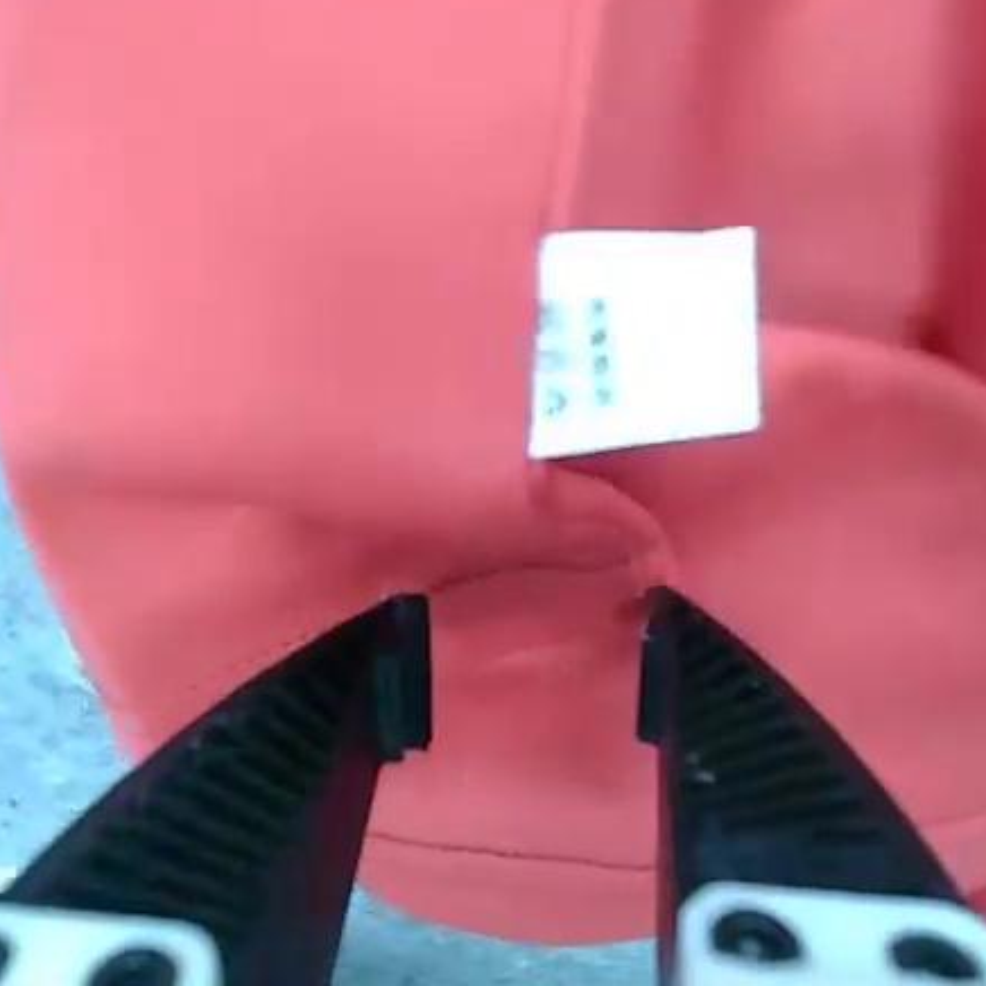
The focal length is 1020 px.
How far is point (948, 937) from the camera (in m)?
0.071
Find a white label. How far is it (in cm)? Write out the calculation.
Position in the image: (645, 342)
Endpoints: (534, 346), (758, 340)
Size in pixels = √((758 - 534)² + (346 - 340)²) = 224 px
Actual size ≈ 2.6 cm
Depth = focal length · actual size / size in pixels = 1020 · 2.6 / 224 = 11.8 cm
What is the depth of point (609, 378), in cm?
12.6
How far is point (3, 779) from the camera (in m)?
0.188
